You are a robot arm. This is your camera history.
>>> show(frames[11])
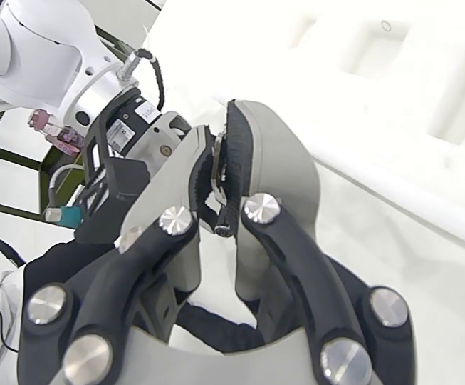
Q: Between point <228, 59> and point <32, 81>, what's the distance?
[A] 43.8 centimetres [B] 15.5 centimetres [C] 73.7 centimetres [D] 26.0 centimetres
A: [D]
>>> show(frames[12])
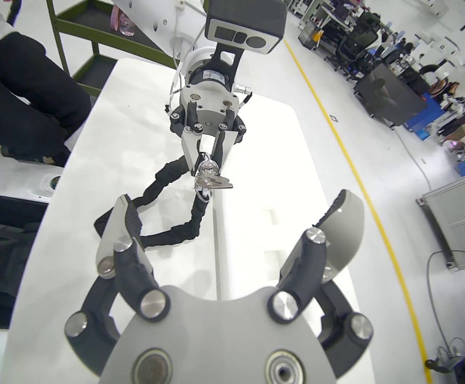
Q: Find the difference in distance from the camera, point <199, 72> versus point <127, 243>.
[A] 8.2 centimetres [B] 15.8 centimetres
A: [B]
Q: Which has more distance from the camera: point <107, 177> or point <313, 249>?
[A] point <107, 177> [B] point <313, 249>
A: [A]
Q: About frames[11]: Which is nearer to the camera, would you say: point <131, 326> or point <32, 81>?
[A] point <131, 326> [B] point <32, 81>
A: [A]
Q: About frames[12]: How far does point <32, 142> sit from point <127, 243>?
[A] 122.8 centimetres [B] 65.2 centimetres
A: [B]
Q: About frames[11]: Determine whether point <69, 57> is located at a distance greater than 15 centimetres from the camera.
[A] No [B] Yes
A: [B]
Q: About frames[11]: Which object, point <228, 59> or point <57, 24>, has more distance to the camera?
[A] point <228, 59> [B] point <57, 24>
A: [A]
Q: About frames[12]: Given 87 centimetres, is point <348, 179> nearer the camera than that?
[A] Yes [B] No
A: [B]
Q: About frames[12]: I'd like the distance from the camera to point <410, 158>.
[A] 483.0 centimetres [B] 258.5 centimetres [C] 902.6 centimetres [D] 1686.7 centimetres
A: [B]
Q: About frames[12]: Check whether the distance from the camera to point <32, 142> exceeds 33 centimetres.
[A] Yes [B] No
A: [A]
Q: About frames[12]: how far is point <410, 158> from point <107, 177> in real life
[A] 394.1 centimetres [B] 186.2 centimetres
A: [A]
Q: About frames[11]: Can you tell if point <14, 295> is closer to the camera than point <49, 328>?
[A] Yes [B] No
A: [B]
